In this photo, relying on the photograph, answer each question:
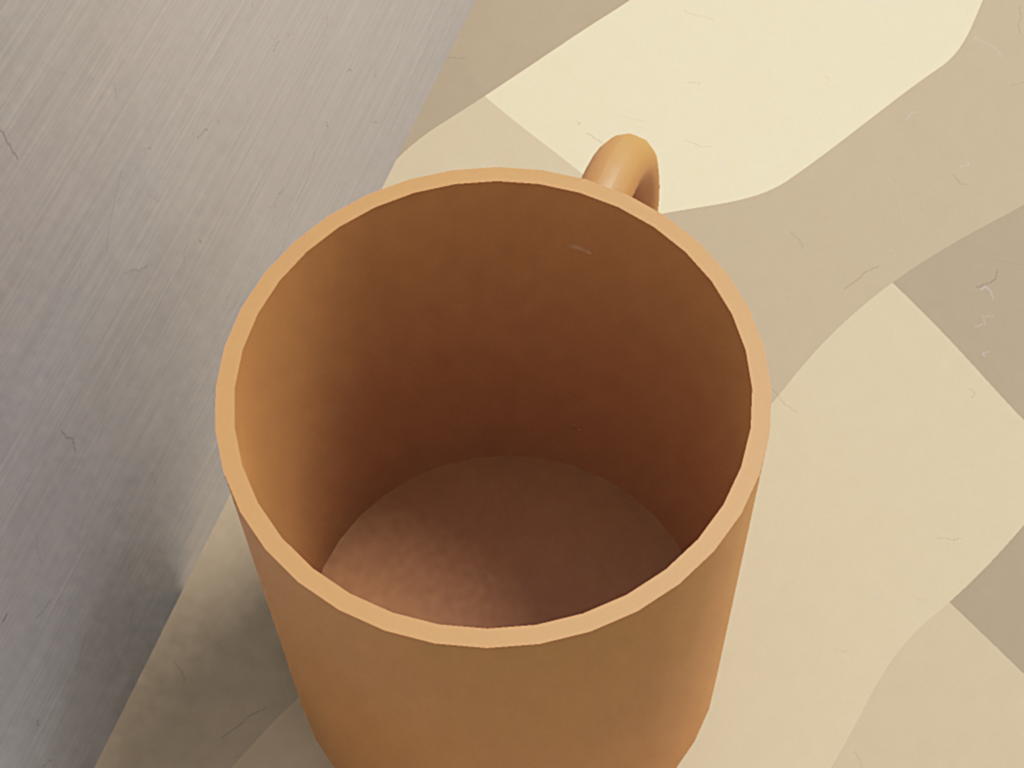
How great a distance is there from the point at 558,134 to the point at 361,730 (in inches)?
7.10

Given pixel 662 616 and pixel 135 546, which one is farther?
pixel 135 546

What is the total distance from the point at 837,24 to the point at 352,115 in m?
0.137

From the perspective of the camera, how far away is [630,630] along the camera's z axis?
26.8cm

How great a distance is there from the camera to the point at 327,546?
14.67 inches

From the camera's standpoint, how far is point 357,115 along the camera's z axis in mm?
398

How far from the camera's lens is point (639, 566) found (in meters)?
0.374

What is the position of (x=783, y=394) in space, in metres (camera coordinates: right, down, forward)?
(0.061, 0.002, 0.400)

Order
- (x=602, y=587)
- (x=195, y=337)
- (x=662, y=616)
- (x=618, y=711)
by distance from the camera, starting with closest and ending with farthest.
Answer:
(x=662, y=616) → (x=618, y=711) → (x=195, y=337) → (x=602, y=587)

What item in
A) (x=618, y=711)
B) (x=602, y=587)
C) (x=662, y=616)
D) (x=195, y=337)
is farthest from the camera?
(x=602, y=587)

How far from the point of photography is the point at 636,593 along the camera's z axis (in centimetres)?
26.5

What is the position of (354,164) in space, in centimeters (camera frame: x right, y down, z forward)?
(-3.6, -5.0, 40.6)

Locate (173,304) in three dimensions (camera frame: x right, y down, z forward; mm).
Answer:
(-62, -15, 328)

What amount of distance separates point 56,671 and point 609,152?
13.8 centimetres

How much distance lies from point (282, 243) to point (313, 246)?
0.258 feet

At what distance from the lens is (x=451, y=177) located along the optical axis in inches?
12.00

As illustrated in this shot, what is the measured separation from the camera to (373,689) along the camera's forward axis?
28.8cm

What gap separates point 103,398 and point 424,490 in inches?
3.67

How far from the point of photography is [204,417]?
360 millimetres

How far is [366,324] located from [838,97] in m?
0.169

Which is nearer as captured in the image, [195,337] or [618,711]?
[618,711]

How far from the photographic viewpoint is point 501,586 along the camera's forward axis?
37.3cm

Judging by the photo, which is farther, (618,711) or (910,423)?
(910,423)
